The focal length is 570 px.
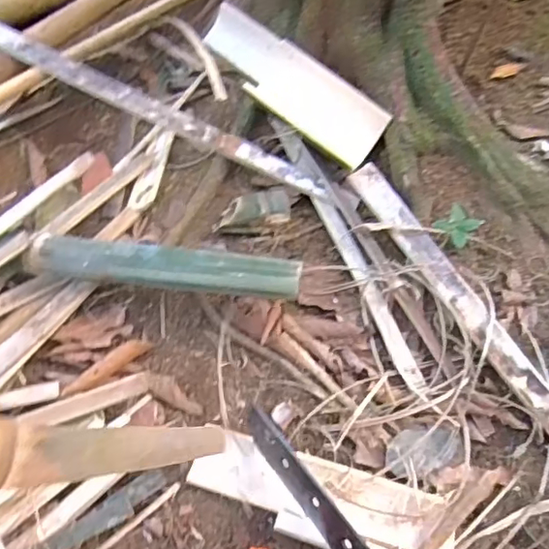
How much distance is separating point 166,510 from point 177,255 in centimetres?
29.9

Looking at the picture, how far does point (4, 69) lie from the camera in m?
0.814

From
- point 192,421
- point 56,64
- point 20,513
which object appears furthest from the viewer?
point 56,64

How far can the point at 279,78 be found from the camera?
0.883 meters

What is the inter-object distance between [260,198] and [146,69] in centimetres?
34.3

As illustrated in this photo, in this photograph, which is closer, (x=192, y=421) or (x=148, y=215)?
(x=192, y=421)

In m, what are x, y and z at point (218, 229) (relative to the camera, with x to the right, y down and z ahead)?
(-0.081, -0.064, 0.817)

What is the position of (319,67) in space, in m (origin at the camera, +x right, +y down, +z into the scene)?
(0.067, -0.311, 0.862)

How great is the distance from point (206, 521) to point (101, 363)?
0.230 metres

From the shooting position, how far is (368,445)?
69.6 centimetres

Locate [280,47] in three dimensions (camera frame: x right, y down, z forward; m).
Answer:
(0.009, -0.345, 0.873)

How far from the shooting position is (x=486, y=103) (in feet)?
3.189

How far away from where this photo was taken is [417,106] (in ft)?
2.820

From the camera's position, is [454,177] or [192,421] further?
[454,177]

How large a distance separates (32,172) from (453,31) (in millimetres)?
788

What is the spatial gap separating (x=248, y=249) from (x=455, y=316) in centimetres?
29.9

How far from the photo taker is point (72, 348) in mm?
722

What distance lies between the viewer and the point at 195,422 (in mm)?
719

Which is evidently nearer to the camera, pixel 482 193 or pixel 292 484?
pixel 292 484

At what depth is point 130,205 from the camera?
81.5cm

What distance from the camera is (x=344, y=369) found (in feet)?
2.454

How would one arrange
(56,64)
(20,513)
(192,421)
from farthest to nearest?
1. (56,64)
2. (192,421)
3. (20,513)

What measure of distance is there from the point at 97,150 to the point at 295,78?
0.324m
